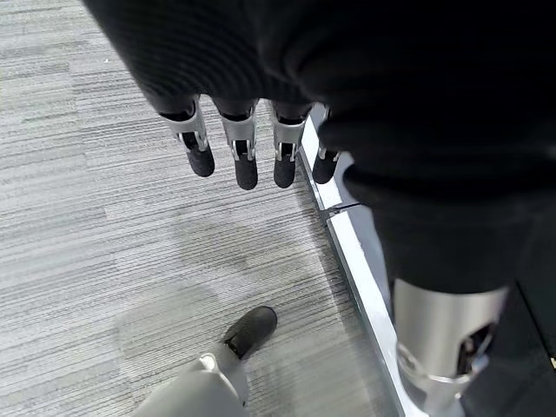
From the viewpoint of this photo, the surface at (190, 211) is 56.7 cm away.
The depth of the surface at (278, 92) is 8.0 cm.
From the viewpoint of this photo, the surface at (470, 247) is 5.9 cm away.
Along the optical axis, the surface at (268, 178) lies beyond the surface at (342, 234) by 15.5 cm.
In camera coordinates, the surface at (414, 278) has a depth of 7.1 cm.
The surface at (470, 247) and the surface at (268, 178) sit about 56.9 cm from each other.
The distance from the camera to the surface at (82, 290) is 50.3 cm.
